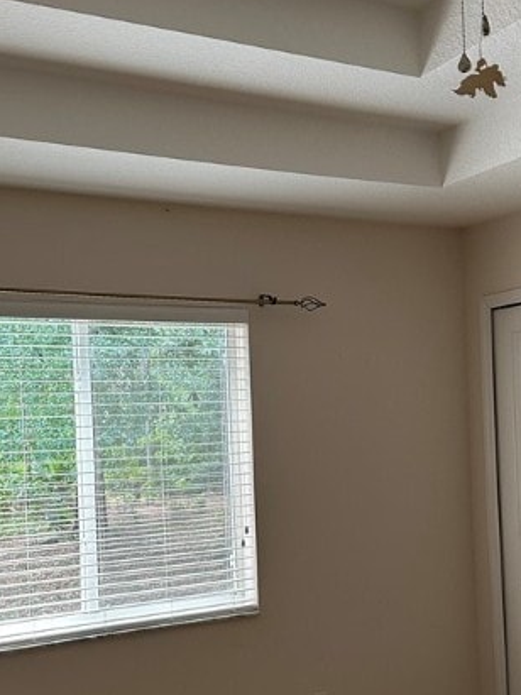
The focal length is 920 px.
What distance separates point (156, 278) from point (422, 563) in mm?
1757

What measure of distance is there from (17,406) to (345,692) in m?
1.85

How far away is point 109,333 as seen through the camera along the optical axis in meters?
3.47

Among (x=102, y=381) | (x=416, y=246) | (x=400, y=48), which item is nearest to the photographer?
(x=400, y=48)

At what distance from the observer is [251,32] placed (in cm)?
263

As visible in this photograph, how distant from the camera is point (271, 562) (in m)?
3.70

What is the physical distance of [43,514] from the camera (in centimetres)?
327

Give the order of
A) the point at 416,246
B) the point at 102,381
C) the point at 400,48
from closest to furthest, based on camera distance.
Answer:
the point at 400,48 < the point at 102,381 < the point at 416,246

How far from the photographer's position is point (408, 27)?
9.48ft

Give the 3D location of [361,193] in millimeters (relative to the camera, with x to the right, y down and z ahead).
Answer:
(385, -585, 3587)

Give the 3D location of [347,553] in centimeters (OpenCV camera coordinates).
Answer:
(38, 89, 389)

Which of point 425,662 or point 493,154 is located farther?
point 425,662

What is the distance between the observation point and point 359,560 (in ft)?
12.8

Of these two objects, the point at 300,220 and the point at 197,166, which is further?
the point at 300,220

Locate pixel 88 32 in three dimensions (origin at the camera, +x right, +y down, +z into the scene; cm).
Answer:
(-46, -84, 254)

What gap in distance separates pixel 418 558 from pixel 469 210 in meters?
1.54

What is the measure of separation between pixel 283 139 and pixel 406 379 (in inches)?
53.3

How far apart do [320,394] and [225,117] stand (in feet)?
4.18

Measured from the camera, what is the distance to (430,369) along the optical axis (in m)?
4.18

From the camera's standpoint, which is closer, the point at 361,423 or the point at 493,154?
the point at 493,154

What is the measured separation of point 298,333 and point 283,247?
0.36 meters

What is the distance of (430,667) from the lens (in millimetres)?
4040

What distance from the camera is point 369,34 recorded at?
283 centimetres
